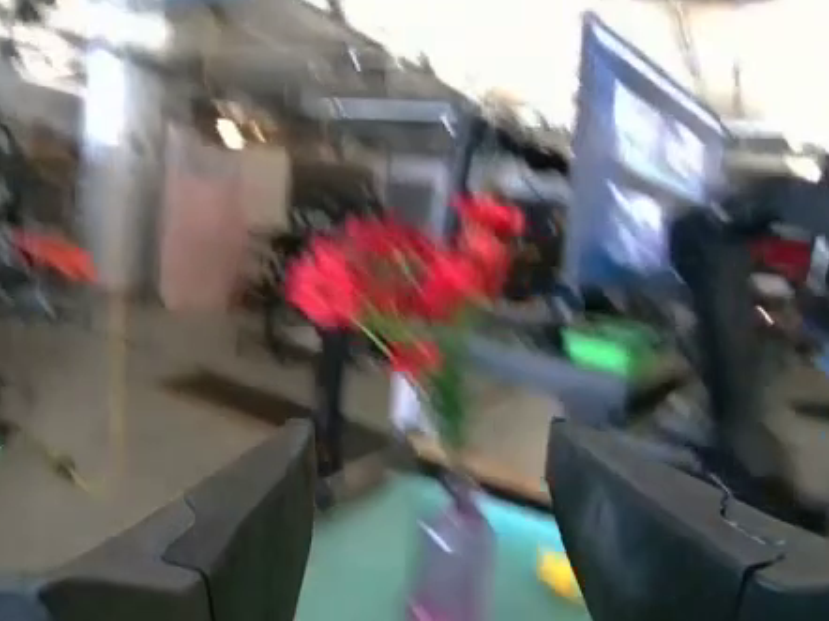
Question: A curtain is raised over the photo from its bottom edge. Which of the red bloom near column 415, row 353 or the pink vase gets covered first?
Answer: the pink vase

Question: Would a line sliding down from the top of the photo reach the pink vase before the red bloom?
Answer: no

